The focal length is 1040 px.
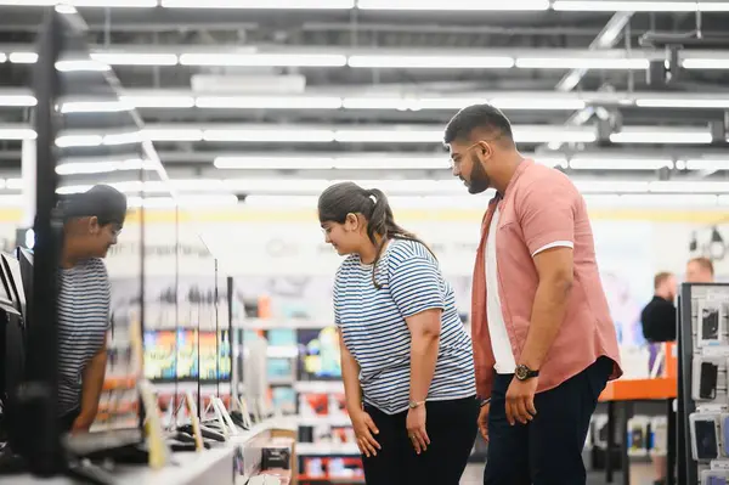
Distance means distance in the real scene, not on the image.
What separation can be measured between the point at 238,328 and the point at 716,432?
2.82m

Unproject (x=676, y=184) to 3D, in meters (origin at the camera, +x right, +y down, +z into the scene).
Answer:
(4.82, -0.90, 16.16)

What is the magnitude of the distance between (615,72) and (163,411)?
13.3 m

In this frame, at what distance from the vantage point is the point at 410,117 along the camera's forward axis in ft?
54.9

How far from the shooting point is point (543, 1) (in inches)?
273

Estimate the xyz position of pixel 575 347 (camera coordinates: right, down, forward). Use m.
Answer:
(0.53, 0.27, 2.65)

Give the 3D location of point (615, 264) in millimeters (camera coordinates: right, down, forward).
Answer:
(3440, 300, 14312)

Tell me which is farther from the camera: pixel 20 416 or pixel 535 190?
pixel 535 190

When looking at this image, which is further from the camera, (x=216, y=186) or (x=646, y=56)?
(x=216, y=186)

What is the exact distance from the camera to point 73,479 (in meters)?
1.52

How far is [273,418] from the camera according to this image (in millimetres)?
7301

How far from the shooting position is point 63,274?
169cm

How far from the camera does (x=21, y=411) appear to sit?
1538 millimetres

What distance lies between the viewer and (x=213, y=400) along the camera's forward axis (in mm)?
3893

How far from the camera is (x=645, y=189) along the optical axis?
1669cm

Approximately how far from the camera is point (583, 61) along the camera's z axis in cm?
904

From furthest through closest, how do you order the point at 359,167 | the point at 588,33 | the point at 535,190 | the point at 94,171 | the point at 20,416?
the point at 359,167 > the point at 588,33 > the point at 535,190 > the point at 94,171 > the point at 20,416

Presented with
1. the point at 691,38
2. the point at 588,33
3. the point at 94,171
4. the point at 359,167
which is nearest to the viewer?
the point at 94,171

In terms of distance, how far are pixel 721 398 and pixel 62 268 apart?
17.1 feet

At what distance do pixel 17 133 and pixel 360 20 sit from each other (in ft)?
12.9

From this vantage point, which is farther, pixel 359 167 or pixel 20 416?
pixel 359 167

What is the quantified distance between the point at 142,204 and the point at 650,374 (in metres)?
8.24

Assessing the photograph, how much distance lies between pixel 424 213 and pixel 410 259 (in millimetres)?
13558
